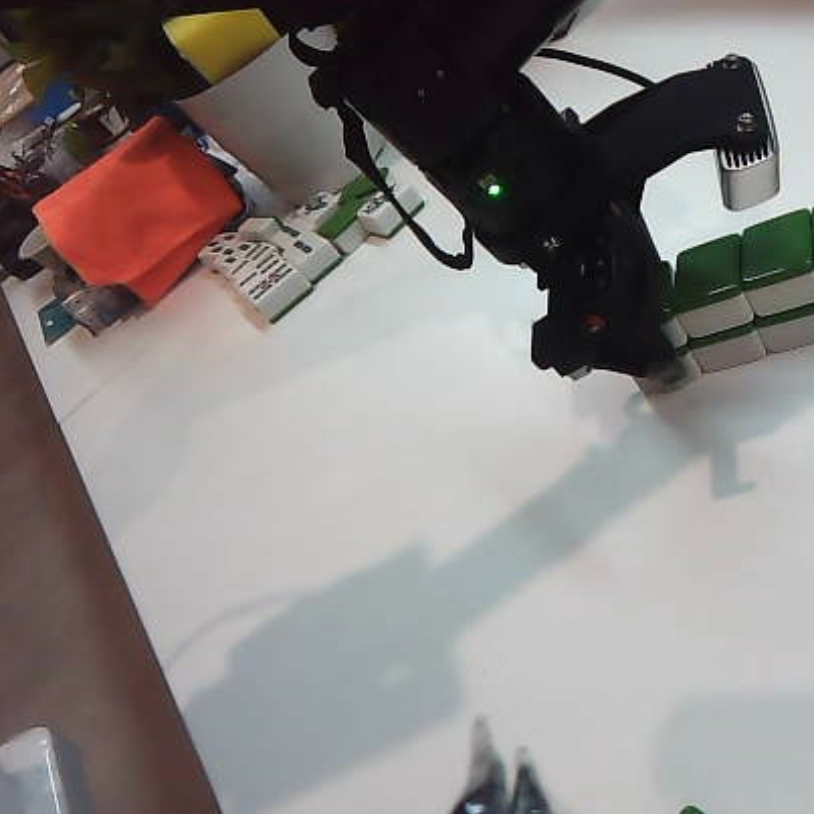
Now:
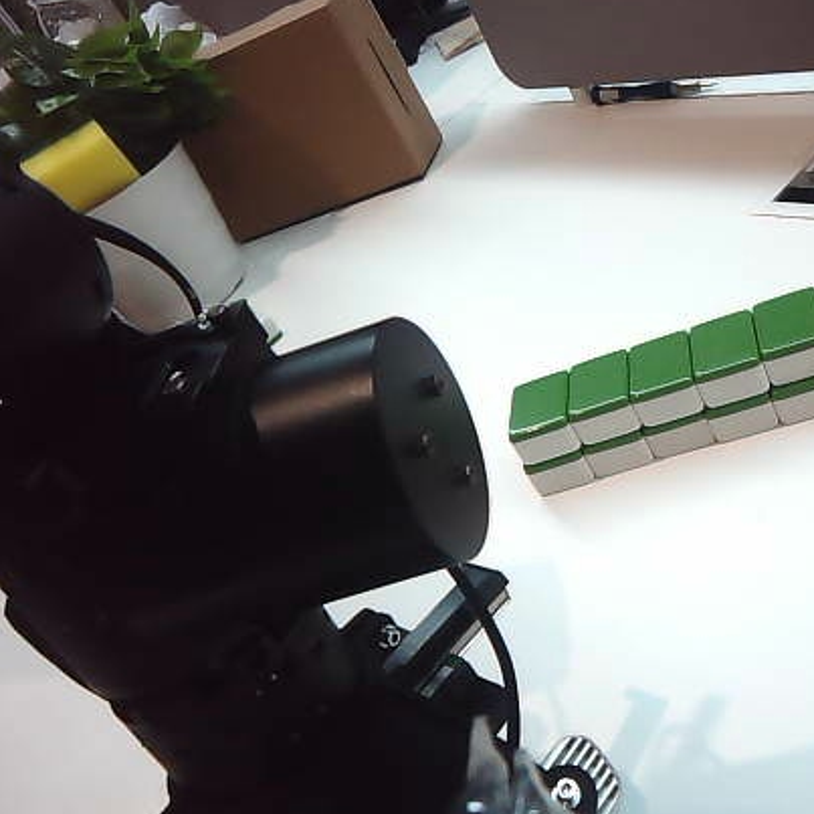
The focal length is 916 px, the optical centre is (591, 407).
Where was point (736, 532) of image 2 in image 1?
out of view
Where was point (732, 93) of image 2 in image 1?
out of view
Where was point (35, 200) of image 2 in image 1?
moved
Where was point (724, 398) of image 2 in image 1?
out of view
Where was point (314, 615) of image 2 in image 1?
moved
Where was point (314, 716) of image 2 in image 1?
moved
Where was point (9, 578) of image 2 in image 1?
moved
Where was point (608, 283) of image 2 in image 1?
hidden
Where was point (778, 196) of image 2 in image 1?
out of view
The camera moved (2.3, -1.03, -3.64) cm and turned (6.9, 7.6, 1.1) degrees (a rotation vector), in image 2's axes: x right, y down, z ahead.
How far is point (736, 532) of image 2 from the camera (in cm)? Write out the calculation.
Match in image 1: out of view, so can't triangulate
Estimated depth ≈ 41.4 cm
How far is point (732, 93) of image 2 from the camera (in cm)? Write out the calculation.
Match in image 1: out of view, so can't triangulate
Estimated depth ≈ 77.2 cm
